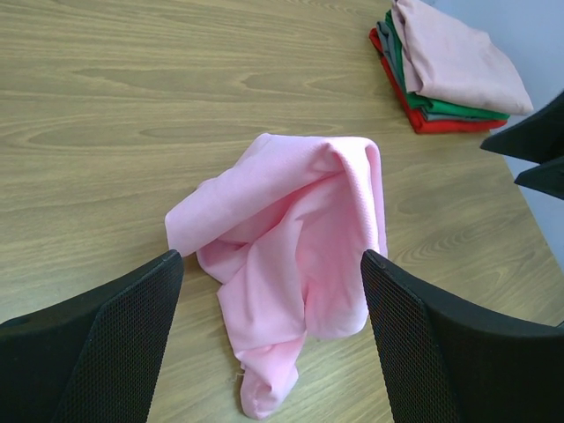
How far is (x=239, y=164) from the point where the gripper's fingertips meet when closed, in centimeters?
9.4

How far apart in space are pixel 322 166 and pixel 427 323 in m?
0.115

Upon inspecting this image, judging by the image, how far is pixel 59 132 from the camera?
0.317 metres

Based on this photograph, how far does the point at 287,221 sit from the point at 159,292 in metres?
0.117

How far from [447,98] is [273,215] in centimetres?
43.5

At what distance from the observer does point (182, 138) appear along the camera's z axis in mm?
375

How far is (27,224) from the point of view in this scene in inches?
11.02

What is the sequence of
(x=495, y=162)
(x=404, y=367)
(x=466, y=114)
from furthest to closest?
(x=495, y=162) → (x=466, y=114) → (x=404, y=367)

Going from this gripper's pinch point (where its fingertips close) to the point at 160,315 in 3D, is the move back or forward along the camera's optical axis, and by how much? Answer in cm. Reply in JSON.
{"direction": "back", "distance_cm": 2.4}

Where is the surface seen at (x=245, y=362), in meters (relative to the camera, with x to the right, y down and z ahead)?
(-0.034, 0.129, 0.302)

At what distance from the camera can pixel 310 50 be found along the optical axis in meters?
0.534

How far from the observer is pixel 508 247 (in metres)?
0.598

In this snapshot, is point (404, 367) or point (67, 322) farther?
point (404, 367)

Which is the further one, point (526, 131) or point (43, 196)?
point (526, 131)

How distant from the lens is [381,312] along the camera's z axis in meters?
0.123

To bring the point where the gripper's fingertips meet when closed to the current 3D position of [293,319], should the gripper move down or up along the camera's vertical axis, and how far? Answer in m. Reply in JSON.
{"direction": "down", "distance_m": 0.071}

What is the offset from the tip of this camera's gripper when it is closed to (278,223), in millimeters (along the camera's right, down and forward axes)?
(2, -13, 110)

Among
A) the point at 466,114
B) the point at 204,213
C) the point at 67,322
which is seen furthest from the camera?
the point at 466,114

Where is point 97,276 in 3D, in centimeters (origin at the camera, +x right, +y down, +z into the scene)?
(-15.8, 5.1, 29.0)

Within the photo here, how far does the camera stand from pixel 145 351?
112 millimetres

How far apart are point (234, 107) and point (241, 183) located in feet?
0.800

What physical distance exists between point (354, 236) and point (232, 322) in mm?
157

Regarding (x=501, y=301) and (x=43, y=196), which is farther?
(x=501, y=301)

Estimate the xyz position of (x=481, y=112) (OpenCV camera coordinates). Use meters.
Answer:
(0.352, -0.185, 0.610)

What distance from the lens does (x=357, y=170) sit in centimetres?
17.8

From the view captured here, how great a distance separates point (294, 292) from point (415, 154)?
15.29 inches

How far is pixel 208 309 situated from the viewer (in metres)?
0.322
